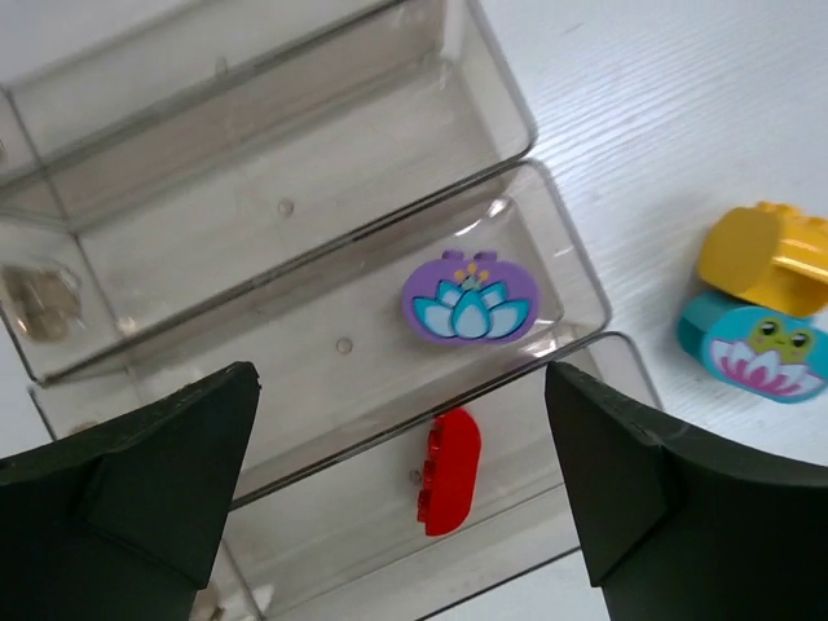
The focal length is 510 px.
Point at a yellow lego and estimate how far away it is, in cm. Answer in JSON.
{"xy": [763, 255], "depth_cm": 21.0}
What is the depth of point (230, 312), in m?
0.262
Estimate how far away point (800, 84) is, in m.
0.260
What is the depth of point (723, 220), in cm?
24.7
